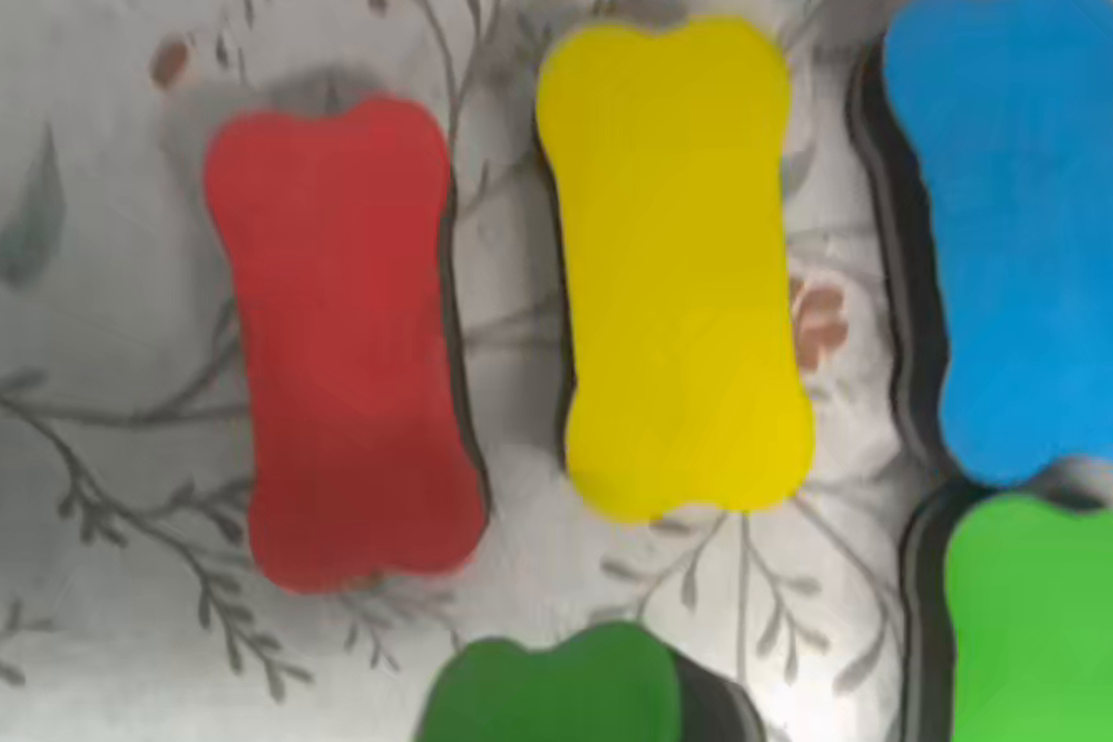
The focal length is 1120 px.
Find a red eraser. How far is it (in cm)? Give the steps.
Pixel: (324, 190)
Opposite edges: (245, 357), (452, 331)
Span in pixels = √((452 - 245)² + (357 - 331)²) = 209 px
Actual span ≈ 3.1 cm
Distance = focal length × actual span / span in pixels = 1120 × 3.1 / 209 = 16.6 cm
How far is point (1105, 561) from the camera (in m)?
0.173
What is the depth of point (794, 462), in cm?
17.2
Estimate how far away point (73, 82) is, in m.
0.187
